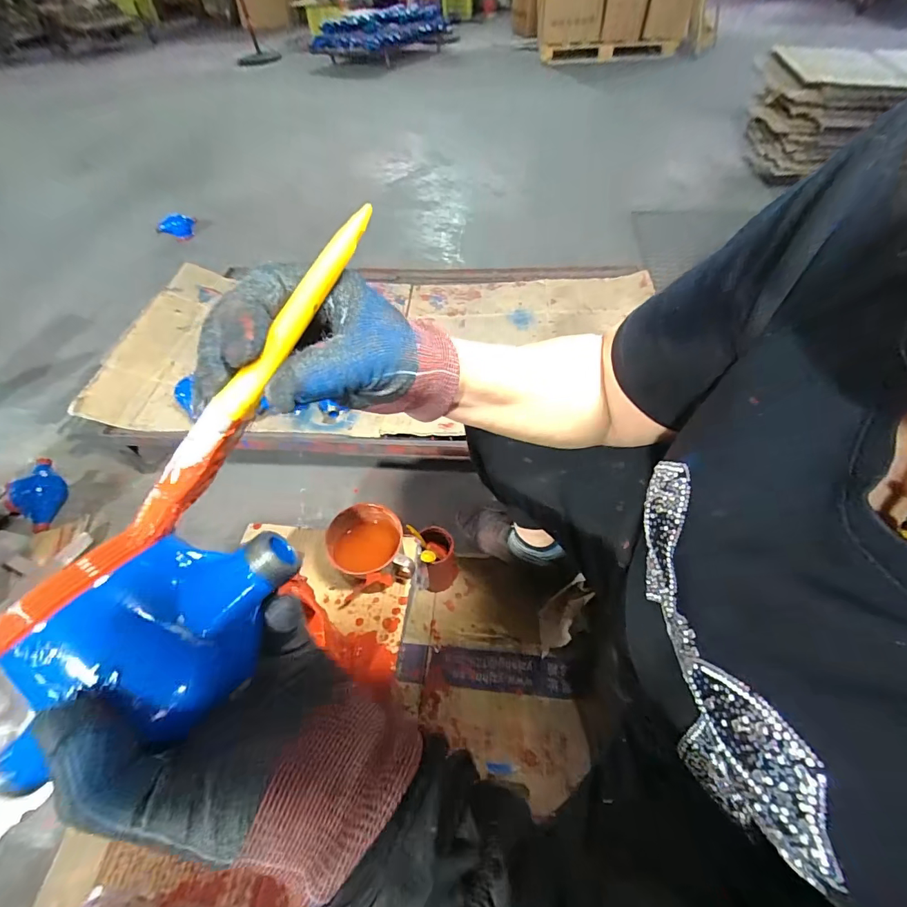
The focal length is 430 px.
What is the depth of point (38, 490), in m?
0.92
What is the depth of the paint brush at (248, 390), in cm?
19.4
